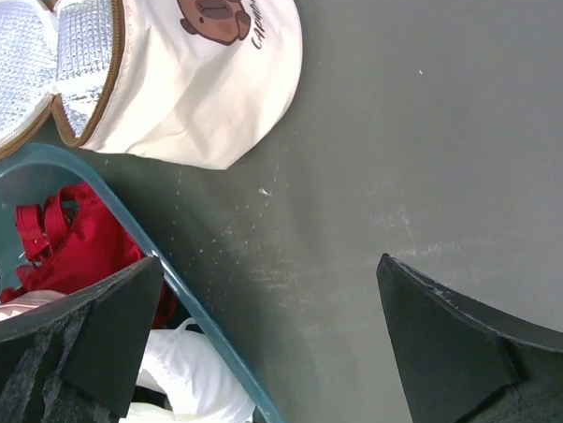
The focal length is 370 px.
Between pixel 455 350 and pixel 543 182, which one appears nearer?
pixel 455 350

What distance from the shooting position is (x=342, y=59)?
32.8 cm

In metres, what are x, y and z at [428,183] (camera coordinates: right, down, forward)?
(0.128, -0.024, 0.318)

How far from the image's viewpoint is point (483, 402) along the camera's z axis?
2.96 inches

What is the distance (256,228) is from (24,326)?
0.263 metres

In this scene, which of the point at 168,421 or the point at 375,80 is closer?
the point at 168,421

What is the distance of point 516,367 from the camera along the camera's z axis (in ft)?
0.213

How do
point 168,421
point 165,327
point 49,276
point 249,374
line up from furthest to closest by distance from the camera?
1. point 49,276
2. point 165,327
3. point 249,374
4. point 168,421

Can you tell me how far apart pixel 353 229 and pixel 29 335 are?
0.918 feet

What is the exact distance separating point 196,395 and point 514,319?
201 mm

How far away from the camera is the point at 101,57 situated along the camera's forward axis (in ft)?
0.913

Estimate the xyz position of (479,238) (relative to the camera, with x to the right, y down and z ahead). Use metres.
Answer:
(0.169, 0.023, 0.312)

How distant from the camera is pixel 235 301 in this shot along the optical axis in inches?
13.44

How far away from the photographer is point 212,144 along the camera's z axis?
0.908 feet

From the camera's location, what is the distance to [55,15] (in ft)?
0.994

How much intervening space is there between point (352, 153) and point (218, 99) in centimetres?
13.0

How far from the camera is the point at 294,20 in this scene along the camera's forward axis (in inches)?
11.86
